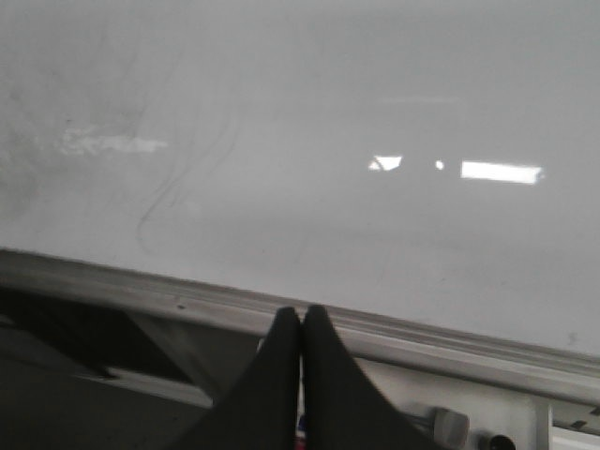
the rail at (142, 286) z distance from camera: 22.1 cm
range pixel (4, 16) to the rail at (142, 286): 14.2 cm
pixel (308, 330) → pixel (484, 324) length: 11.8 cm
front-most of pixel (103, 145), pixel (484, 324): pixel (484, 324)
